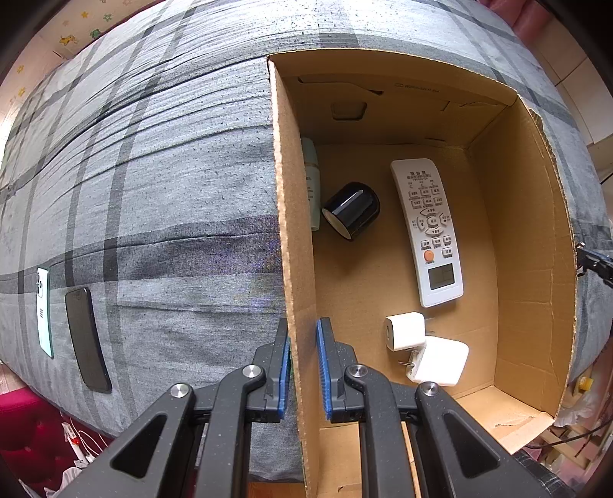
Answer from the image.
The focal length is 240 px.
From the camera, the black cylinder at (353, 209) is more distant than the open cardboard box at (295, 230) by 67 millimeters.
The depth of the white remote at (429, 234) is 182 millimeters.
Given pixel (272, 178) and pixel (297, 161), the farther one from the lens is pixel (272, 178).
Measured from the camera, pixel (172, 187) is 226 millimeters away.
